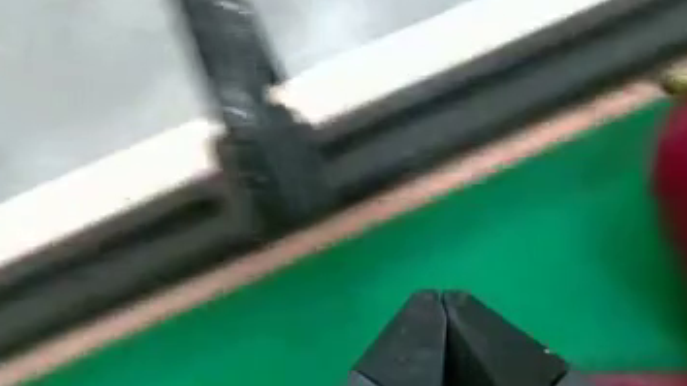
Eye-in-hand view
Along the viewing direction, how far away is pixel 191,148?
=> 0.169 metres
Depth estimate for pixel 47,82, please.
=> 1.282 metres
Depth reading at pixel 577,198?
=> 0.163 metres
